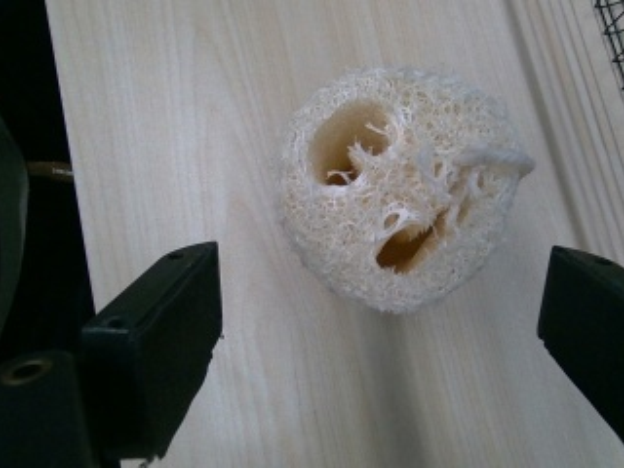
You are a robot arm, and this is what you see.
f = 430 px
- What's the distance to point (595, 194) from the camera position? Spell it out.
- seventeen centimetres
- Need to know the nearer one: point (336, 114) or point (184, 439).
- point (336, 114)
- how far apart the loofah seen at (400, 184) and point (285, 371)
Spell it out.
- eleven centimetres
